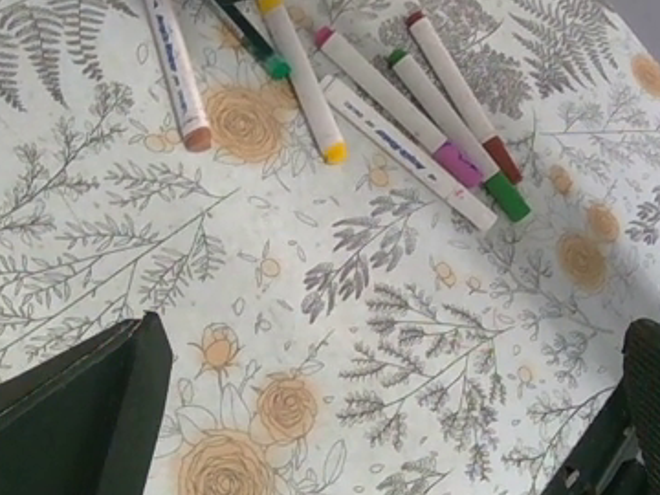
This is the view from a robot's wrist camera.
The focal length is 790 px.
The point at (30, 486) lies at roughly 99 mm from the camera.
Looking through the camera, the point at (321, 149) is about 407 mm away.
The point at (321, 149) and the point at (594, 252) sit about 192 mm from each other.
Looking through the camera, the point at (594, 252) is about 479 mm away.
